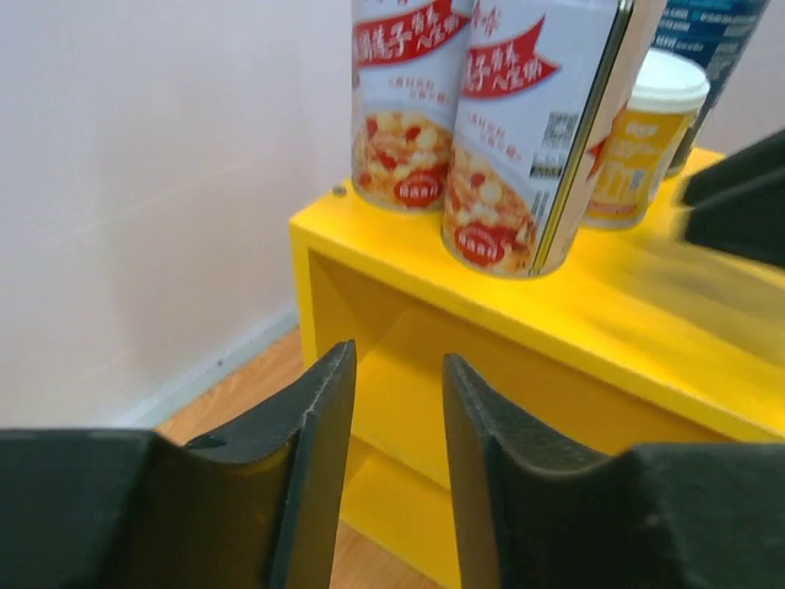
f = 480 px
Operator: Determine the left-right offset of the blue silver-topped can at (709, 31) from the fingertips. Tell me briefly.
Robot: 15.2 centimeters to the right.
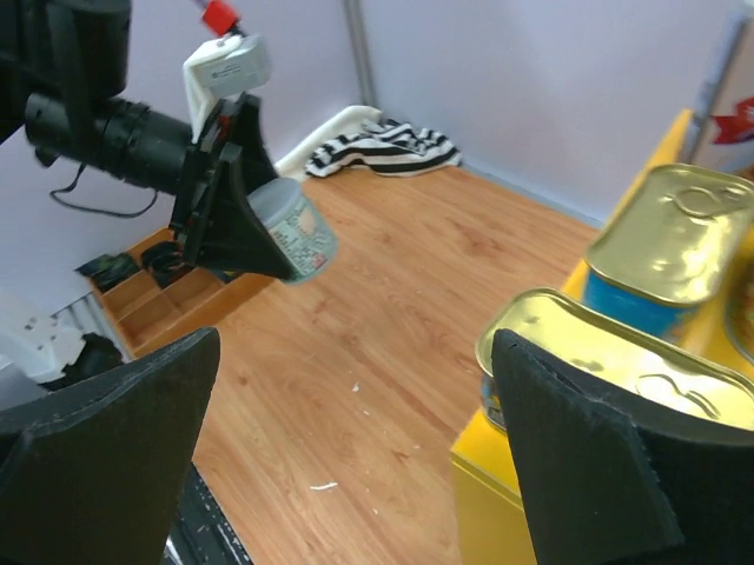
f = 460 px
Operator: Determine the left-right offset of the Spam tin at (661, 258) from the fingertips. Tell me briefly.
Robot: 14.1 centimeters to the right.
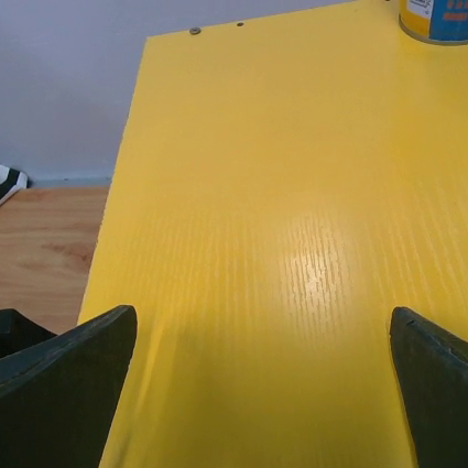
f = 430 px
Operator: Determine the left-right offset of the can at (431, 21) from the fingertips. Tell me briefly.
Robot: 9.2 centimeters to the right.
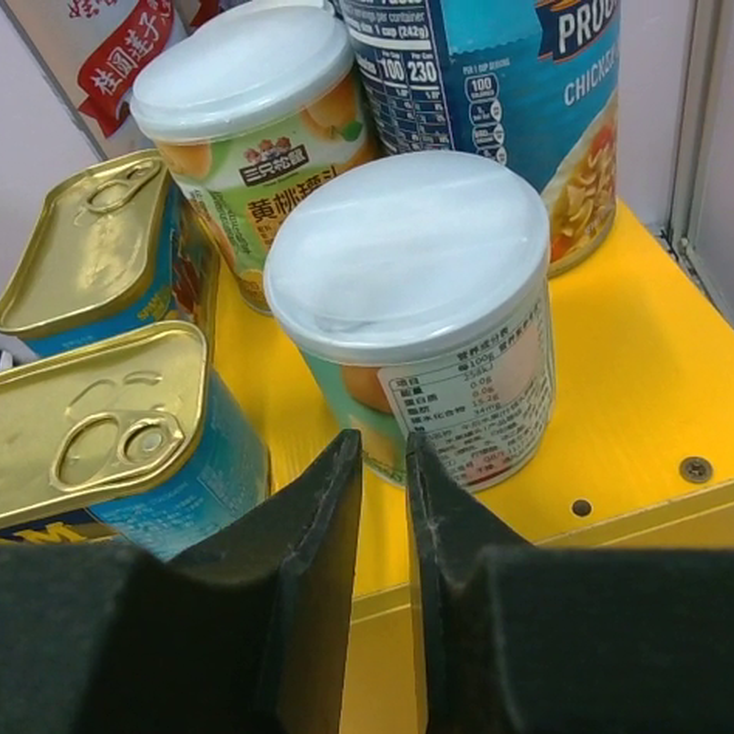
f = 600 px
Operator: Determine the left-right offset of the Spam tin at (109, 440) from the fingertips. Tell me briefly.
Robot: 6.8 centimeters to the left.
